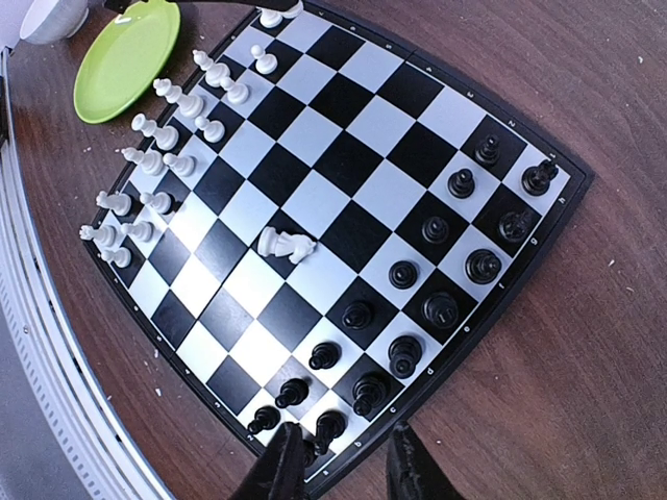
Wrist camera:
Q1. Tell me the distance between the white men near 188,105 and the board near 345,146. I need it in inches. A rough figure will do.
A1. 5 in

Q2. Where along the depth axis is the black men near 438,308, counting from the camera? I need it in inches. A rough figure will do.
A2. 7 in

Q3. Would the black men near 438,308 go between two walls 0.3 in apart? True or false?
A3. false

